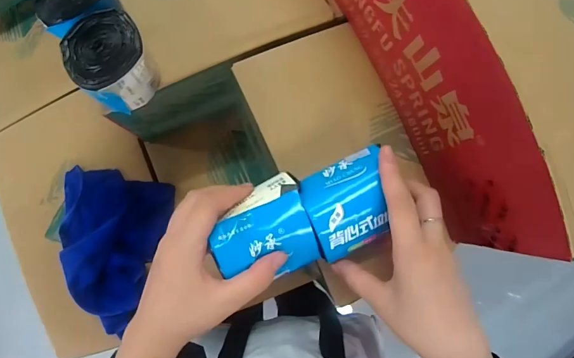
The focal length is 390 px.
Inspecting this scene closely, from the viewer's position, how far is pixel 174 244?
29.6cm

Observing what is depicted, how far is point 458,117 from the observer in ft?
0.924

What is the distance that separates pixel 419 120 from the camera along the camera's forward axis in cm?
34.5

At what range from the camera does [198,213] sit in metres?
0.294

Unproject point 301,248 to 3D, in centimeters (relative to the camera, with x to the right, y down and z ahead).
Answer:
(1.2, 5.5, 30.7)

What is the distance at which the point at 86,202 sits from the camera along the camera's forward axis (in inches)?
18.48

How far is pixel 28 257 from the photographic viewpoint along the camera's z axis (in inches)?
19.10

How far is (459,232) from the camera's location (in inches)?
13.93

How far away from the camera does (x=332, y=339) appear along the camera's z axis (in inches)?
18.58

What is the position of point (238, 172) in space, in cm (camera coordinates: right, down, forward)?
(-6.6, -0.9, 53.1)

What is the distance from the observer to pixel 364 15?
34.5cm

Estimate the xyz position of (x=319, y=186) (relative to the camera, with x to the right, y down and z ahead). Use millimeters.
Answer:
(26, 6, 309)

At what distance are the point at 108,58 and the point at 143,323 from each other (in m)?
0.217
